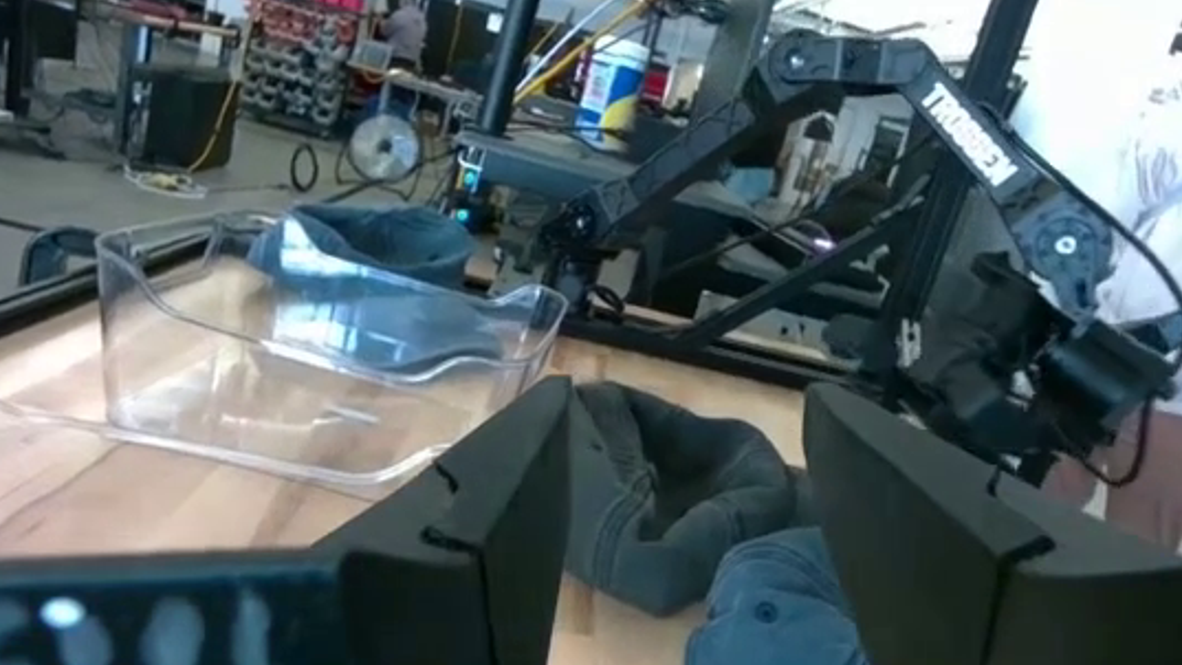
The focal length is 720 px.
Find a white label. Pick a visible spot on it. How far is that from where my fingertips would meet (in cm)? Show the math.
Where the fingertips would meet: at (699, 410), depth ≈ 11.0 cm
White label: at (958, 124), depth ≈ 51.9 cm
Ahead = object depth - fingertip depth = 51.9 - 11.0 = 40.9 cm
Right of the fingertips ≈ 22.8 cm
Down from the fingertips ≈ -13.7 cm
Straight-line distance = √(ahead² + right² + down²) = √(40.9² + 22.8² + (-13.7)²) = 48.8 cm
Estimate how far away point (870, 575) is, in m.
0.08
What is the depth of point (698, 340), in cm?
62.6
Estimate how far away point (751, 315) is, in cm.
68.2
